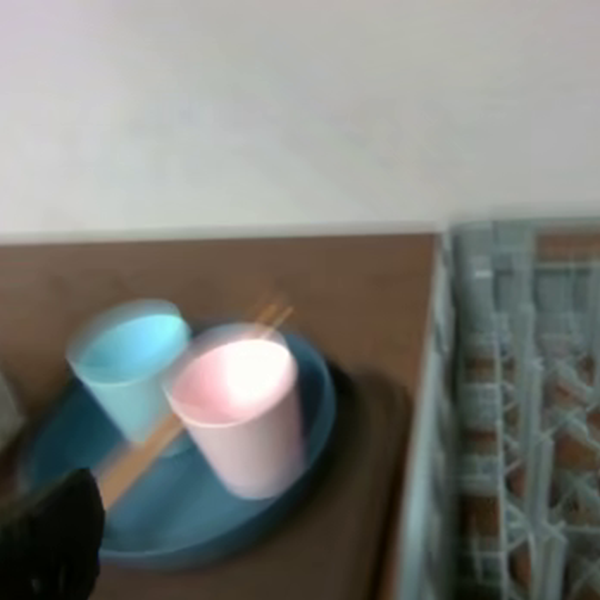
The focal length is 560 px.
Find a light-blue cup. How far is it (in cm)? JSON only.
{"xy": [126, 347], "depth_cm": 40.6}
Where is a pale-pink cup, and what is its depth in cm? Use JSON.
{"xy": [233, 397], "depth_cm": 37.7}
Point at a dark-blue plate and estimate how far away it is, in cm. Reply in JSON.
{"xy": [180, 523], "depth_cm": 35.8}
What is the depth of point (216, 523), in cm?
35.4
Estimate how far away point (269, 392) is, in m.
0.369
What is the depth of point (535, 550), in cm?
29.8
